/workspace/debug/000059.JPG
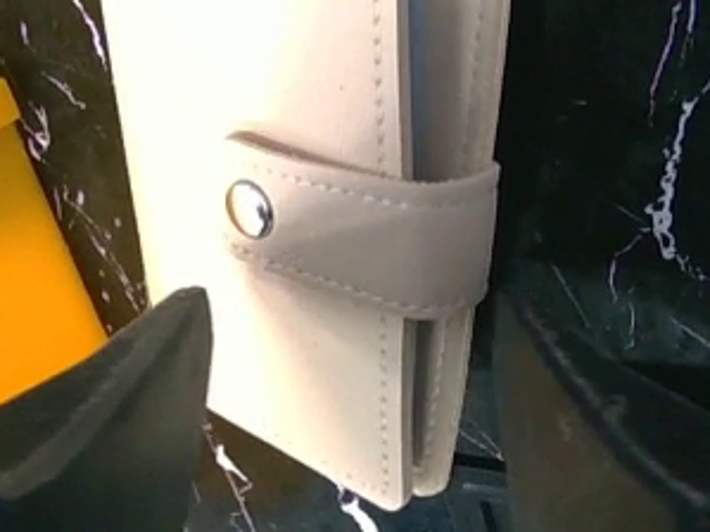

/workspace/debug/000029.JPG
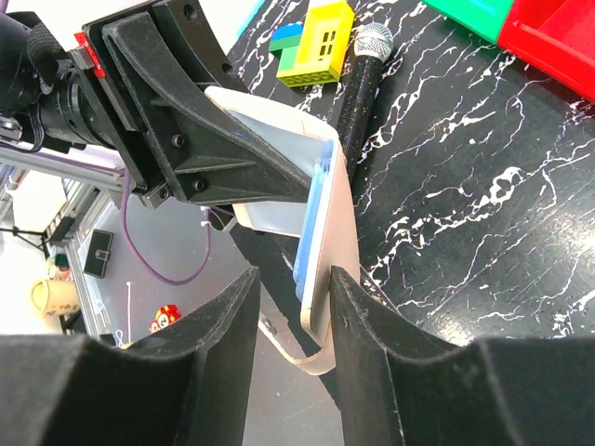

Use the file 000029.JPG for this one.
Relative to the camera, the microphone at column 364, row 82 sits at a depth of 47.1 cm.
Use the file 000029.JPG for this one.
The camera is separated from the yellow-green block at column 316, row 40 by 53.1 cm.
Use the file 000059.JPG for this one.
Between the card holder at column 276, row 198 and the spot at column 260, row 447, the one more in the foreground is the card holder at column 276, row 198.
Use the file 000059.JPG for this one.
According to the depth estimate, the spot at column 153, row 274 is 18.7 cm from the camera.
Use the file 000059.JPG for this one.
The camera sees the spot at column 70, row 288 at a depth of 23.6 cm.
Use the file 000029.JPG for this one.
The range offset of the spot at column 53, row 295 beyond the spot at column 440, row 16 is 176.0 cm.
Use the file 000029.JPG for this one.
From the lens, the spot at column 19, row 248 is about 256.8 cm away.
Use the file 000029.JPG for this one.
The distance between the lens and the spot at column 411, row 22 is 48.3 cm.
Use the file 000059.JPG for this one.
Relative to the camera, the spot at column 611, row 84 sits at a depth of 13.9 cm.
